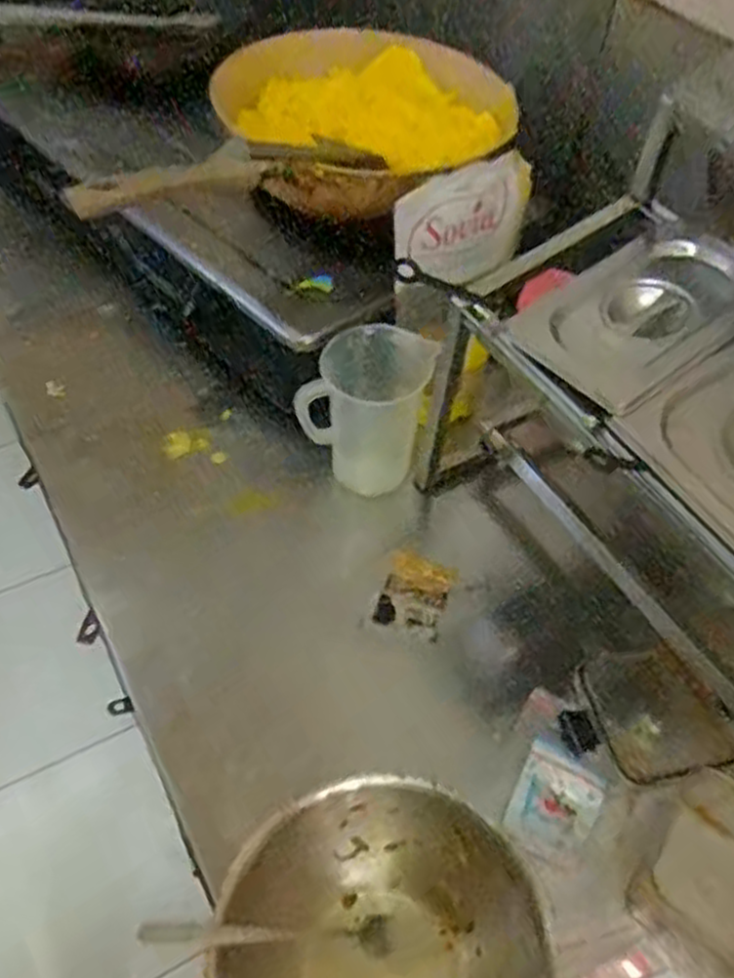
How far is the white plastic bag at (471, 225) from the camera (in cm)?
67.6
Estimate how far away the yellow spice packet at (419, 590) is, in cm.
69.7
